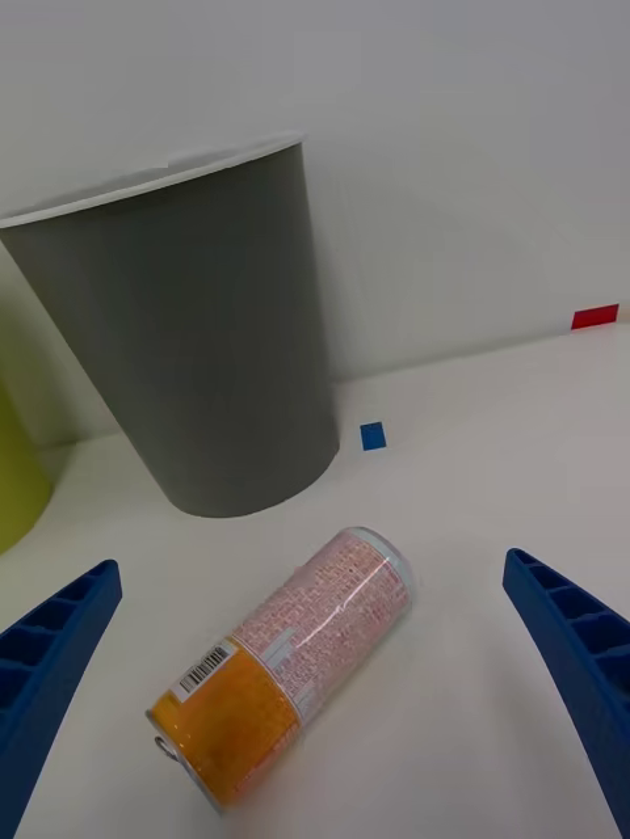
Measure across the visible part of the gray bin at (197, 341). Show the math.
Physical size ≈ 28.4 cm
Opposite edges: (146, 170), (226, 516)
Size in the image = √((226 − 146)² + (516 − 170)²) = 355 px
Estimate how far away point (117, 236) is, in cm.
25.6
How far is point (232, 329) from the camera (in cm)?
30.5
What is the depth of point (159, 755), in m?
0.24
